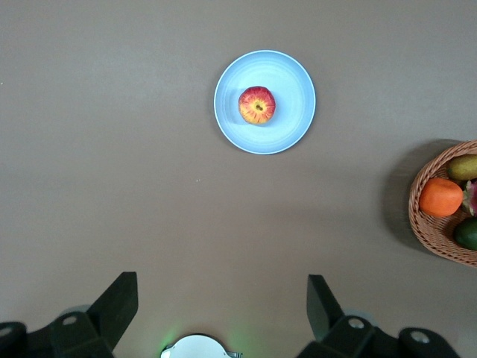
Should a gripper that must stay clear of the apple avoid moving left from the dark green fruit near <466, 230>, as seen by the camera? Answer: yes
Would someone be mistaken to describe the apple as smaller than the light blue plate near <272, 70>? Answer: no
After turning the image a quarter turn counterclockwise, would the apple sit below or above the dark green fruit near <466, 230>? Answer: below
